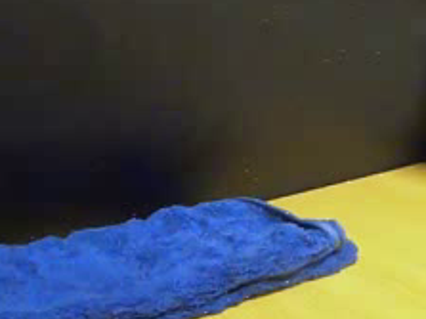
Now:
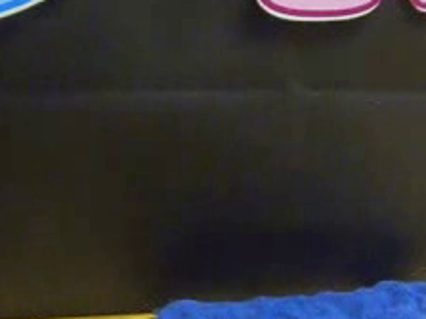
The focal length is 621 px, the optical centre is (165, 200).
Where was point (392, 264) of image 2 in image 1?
[171, 189]
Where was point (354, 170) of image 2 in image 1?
[73, 63]
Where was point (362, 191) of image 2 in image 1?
[90, 91]
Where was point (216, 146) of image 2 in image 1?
out of view
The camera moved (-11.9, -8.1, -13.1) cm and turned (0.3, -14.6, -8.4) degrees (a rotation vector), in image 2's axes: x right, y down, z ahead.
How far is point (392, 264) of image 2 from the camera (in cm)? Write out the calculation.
In image 1: (171, 189)
Lens distortion: too large to triangulate
Depth ≈ 63.7 cm
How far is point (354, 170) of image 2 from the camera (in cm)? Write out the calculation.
In image 1: (73, 63)
Lens distortion: too large to triangulate
Depth ≈ 57.9 cm
